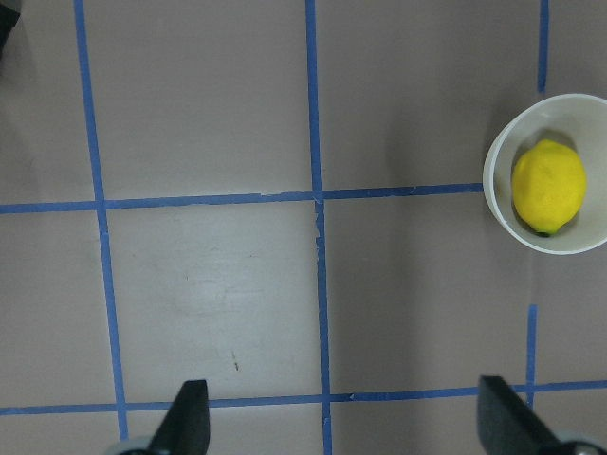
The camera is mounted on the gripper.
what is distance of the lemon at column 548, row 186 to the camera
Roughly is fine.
It's 0.42 m away.
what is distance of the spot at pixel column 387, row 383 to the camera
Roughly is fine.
It's 0.51 m away.
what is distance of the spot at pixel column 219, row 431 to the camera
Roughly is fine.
It's 0.52 m away.
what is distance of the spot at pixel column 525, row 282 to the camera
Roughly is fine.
It's 0.50 m away.
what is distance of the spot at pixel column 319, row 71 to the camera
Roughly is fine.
It's 0.46 m away.
